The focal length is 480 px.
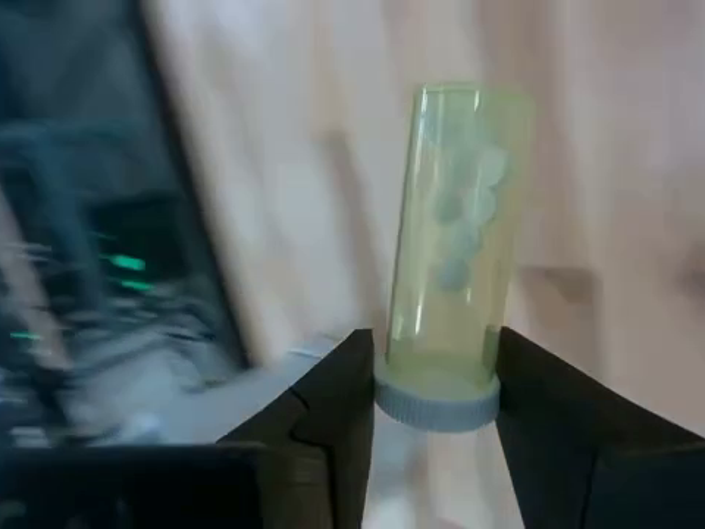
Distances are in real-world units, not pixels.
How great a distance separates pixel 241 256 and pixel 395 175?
210mm

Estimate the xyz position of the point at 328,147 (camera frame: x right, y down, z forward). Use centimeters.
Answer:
(-1.4, -7.0, 28.8)

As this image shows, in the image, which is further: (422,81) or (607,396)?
(422,81)

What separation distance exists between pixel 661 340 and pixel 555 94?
0.10m

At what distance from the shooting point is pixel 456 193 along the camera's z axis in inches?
3.43

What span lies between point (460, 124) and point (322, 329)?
0.28 meters

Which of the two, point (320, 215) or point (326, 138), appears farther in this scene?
point (320, 215)

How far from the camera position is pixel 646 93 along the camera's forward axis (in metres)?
0.15

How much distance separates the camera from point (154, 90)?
43.4 centimetres

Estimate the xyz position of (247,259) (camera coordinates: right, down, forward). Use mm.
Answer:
(-89, -4, 413)

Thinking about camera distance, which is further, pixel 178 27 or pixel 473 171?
pixel 178 27

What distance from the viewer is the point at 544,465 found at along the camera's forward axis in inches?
2.86

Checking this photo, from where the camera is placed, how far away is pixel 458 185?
0.09 metres

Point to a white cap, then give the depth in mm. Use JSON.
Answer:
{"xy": [436, 403], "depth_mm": 82}

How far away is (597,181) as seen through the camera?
17.4cm

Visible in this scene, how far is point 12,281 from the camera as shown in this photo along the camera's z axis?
1.47 meters

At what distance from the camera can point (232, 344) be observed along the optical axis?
483 millimetres

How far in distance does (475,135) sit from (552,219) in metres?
0.12
